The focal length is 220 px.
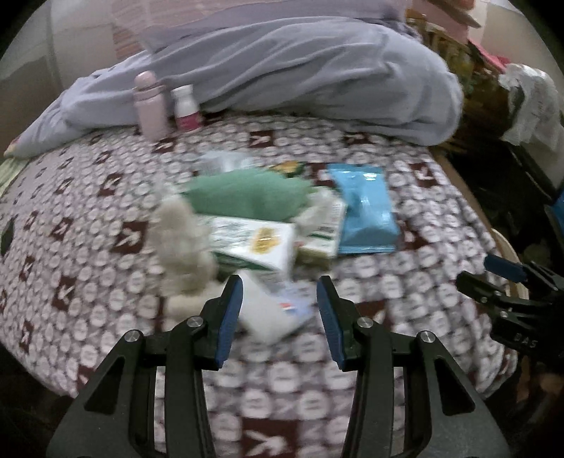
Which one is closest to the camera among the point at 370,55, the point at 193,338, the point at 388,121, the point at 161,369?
the point at 193,338

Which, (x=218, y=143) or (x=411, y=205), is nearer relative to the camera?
(x=411, y=205)

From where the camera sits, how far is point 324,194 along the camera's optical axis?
0.692 ft

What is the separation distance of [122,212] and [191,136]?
0.21m

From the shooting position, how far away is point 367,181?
25.7 centimetres

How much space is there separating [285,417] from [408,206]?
0.30m

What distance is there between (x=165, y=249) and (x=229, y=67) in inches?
14.49

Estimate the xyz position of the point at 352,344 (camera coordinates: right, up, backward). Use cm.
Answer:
(2.7, -4.2, -7.0)

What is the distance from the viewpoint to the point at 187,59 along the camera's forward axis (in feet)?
1.06

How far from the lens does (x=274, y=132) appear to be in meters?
0.39

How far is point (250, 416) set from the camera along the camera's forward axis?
0.435ft

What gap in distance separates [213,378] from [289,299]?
10.4 centimetres

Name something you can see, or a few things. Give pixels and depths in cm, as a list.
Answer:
- patterned bedspread [416,275]: 20.6 cm
- white packet [271,310]: 14.8 cm
- pink bottle [150,102]: 33.6 cm
- blue foil pack [365,211]: 23.2 cm
- grey duvet [300,70]: 30.6 cm
- small white bottle [185,109]: 36.7 cm

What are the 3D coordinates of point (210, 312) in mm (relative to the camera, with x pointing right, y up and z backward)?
(-30, -36, -87)

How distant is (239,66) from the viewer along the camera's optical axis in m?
0.32

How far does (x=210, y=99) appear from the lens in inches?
14.99

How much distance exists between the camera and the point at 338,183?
0.824ft

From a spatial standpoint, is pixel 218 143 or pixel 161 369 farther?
pixel 218 143
